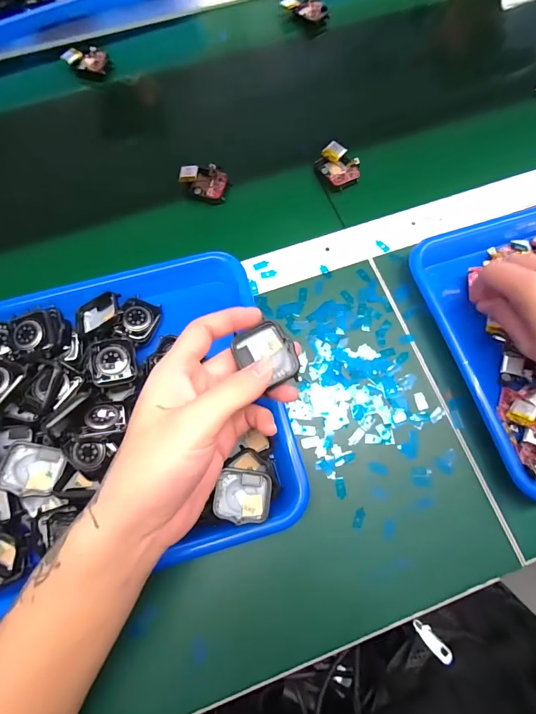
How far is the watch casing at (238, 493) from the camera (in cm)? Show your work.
Opposite edges: (213, 496), (271, 496)
Real span ≈ 4.5 cm
Span in the image = 271 - 213 = 58 px
Focal length ≈ 360 px
Distance from the camera = focal length × real span / span in the image = 360 × 4.5 / 58 = 27.9 cm
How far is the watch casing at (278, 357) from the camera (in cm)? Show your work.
Opposite edges: (252, 327), (282, 384)
Real span ≈ 4.4 cm
Span in the image = √((282 - 252)² + (384 - 327)²) = 64 px
Distance from the camera = focal length × real span / span in the image = 360 × 4.4 / 64 = 24.8 cm
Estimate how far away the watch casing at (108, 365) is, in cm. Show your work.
Opposite edges: (86, 364), (136, 364)
Real span ≈ 4.3 cm
Span in the image = 136 - 86 = 50 px
Distance from the camera = focal length × real span / span in the image = 360 × 4.3 / 50 = 31.0 cm
